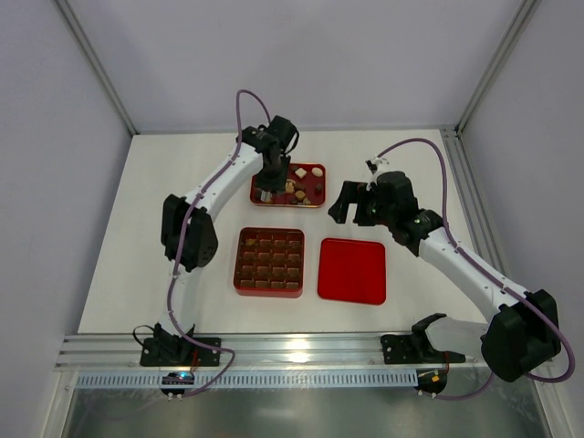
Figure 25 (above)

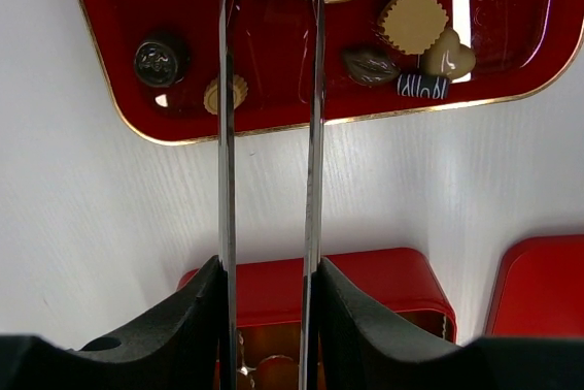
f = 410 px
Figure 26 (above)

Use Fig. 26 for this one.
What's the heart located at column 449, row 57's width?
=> Approximately 2.3 centimeters
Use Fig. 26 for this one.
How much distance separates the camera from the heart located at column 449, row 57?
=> Approximately 20.5 centimeters
